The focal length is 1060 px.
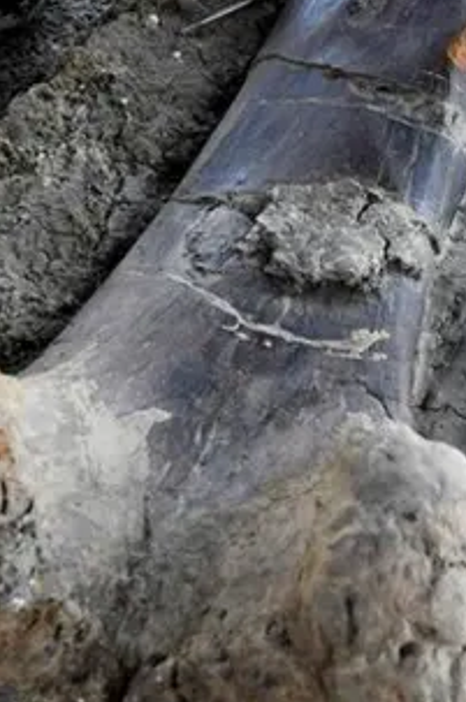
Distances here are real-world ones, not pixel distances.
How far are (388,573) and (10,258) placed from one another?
916mm

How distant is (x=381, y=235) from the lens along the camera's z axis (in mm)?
1488

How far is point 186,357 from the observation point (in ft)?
4.40

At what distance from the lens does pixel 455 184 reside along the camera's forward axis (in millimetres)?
1690

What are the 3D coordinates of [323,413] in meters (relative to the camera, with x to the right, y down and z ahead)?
(0.11, 0.07, 1.28)

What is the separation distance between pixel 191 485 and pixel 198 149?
33.1 inches

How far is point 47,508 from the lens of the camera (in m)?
1.15

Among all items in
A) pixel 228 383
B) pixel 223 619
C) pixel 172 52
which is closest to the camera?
pixel 223 619

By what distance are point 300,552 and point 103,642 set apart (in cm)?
23

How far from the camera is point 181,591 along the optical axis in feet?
3.75

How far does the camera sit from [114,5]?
2172 mm

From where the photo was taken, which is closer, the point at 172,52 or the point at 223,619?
the point at 223,619

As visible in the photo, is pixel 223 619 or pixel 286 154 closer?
pixel 223 619

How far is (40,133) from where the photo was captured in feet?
6.20

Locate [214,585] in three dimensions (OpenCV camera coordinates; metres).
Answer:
(-0.02, 0.23, 1.13)

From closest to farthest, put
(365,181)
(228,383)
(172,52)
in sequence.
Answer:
(228,383) → (365,181) → (172,52)

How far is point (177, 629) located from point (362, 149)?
2.68 feet

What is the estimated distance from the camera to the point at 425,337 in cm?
156

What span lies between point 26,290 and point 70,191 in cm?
24

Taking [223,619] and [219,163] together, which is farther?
[219,163]

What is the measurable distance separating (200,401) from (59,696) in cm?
35

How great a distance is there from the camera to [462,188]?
1.73 meters

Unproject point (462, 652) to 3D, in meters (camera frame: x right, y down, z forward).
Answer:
(0.21, 0.27, 1.01)
